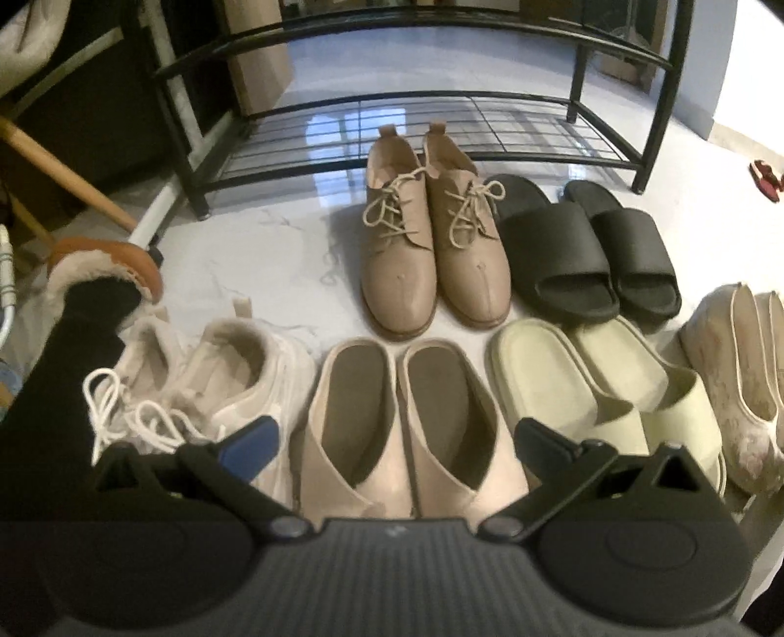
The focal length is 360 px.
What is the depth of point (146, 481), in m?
0.064
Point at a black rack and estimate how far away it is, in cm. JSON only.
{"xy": [422, 106], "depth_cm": 73.2}
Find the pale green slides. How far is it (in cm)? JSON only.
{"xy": [601, 396], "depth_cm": 30.9}
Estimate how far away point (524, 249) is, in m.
0.385
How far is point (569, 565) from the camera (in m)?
0.045
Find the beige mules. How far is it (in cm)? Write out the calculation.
Location: (412, 422)
Endpoints: (411, 440), (504, 424)
Size in pixels = sqrt((504 - 411)**2 + (440 - 424)**2) = 94 px
True size ~ 7.6 cm
Depth = focal length * true size / size in pixels = 360 * 7.6 / 94 = 29.1 cm
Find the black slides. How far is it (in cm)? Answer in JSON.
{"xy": [588, 250], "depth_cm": 35.6}
